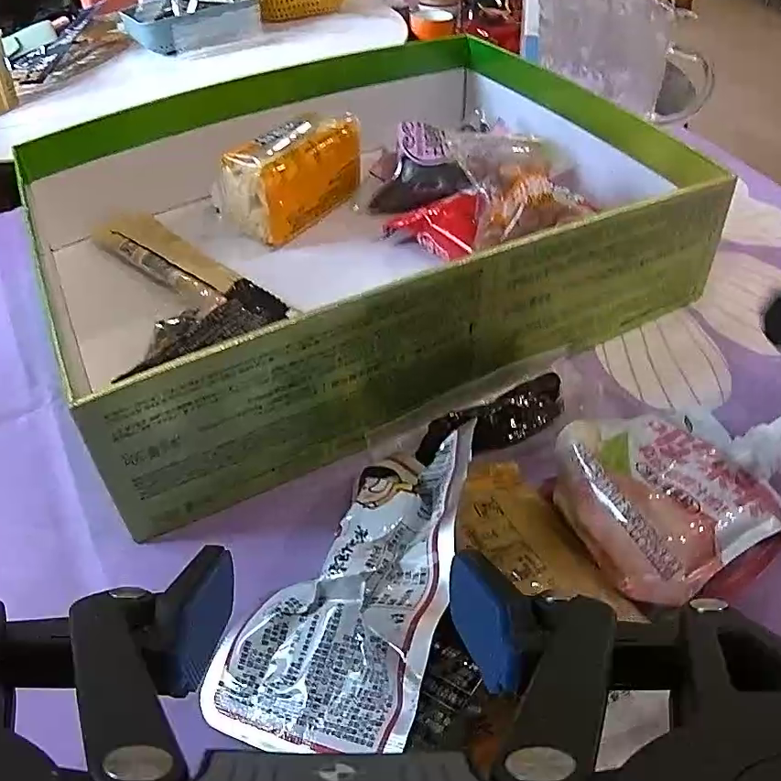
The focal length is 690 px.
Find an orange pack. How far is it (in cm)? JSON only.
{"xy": [301, 180], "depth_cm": 31.9}
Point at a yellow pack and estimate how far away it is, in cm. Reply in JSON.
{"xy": [512, 533], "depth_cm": 20.0}
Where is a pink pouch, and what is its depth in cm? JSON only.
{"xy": [667, 515], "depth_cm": 18.6}
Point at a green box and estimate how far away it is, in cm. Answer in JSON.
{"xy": [429, 341], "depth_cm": 22.2}
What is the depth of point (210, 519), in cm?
22.9
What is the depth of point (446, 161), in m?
0.325
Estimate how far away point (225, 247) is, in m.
0.338
